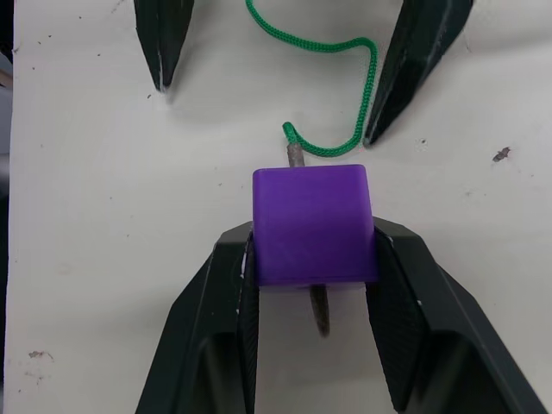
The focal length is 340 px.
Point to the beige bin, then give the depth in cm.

not in the image

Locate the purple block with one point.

[312, 224]

